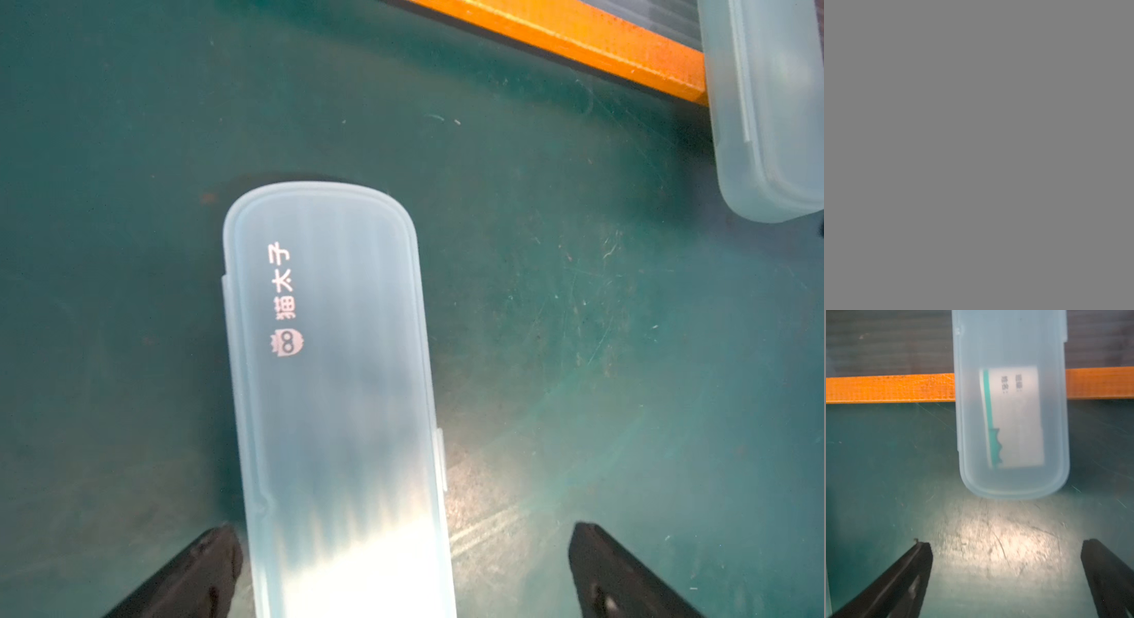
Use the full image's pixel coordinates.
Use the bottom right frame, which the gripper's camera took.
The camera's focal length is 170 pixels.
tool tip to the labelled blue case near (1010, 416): 8 cm.
